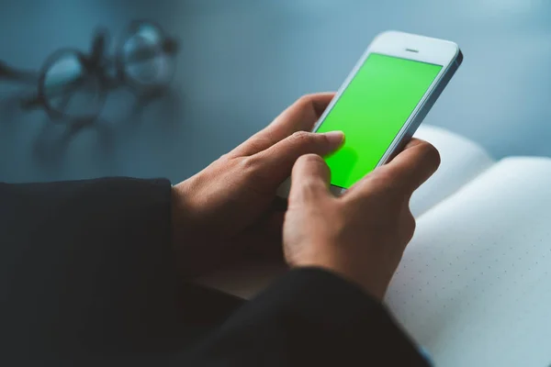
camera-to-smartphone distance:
526 mm.
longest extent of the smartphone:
113 mm.
